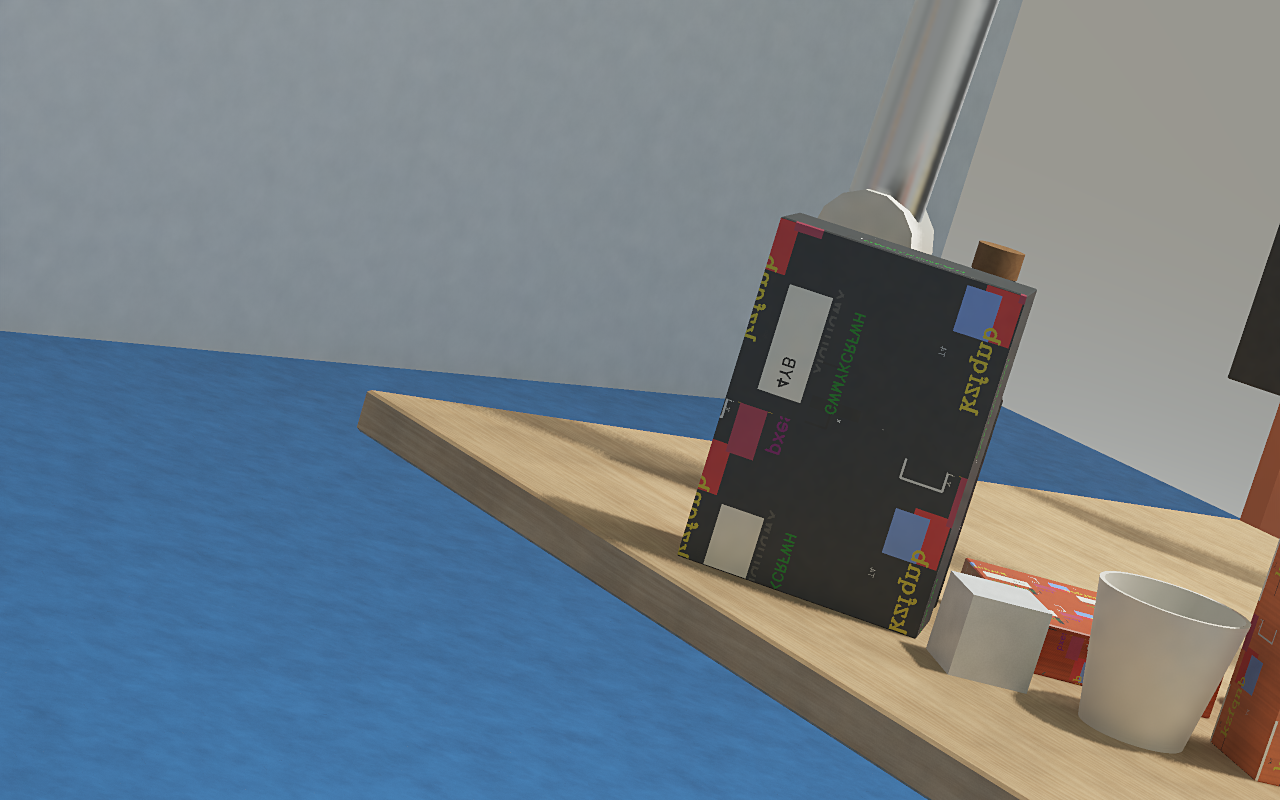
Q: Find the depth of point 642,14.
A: Around 6.14 m.
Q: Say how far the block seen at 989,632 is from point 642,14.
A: Around 4.58 m.
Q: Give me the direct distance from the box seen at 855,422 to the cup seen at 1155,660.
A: Around 0.23 m.
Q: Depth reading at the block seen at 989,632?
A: Around 1.67 m.
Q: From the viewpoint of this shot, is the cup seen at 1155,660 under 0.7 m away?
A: No.
